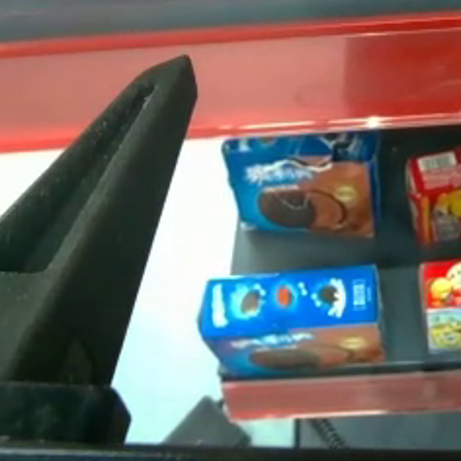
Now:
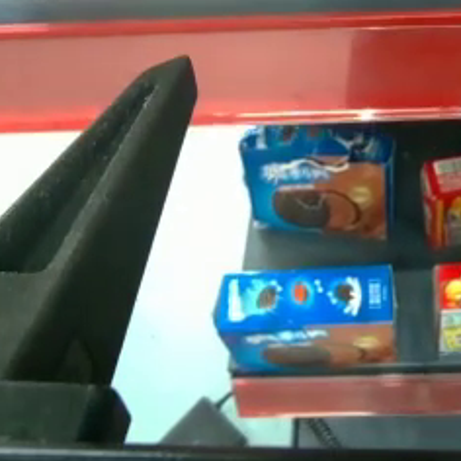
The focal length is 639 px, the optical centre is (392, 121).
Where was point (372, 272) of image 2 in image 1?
[355, 273]
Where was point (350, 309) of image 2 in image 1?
[335, 311]
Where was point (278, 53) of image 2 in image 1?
[218, 67]
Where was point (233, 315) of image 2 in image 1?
[217, 320]
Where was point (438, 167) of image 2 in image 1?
[422, 163]
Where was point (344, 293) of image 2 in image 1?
[328, 296]
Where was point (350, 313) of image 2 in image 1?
[335, 315]
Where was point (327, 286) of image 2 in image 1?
[311, 288]
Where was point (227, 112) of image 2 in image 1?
hidden
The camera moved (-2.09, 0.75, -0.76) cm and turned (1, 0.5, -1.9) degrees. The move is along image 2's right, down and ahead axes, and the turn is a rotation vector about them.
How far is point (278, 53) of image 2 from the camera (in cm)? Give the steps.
In image 1: (218, 67)
Lens distortion: small
Without the rotation = (218, 67) rotated by (-1, -0.5, 1.9) degrees = (214, 72)
Disparity in x = 214 − 278 = -64 px
Pixels from centre = 214 − 392 = -178 px
Depth = (focal length × move right − pixels from centre × move ahead) ÷ disparity = (639 × (-2.09) − (-178) × (-0.76)) ÷ (-64) = (-1335.51 − 135.28) ÷ (-64) = -1470.79 ÷ (-64) = 23.0 cm
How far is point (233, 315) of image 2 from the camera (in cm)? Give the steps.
In image 1: (217, 320)
Lens distortion: small
Without the rotation = (217, 320) rotated by (-1, -0.5, 1.9) degrees = (203, 327)
Disparity in x = 203 − 233 = -30 px
Pixels from centre = 203 − 392 = -189 px
Depth = (focal length × move right − pixels from centre × move ahead) ÷ disparity = (639 × (-2.09) − (-189) × (-0.76)) ÷ (-30) = (-1335.51 − 143.64) ÷ (-30) = -1479.15 ÷ (-30) = 49.3 cm
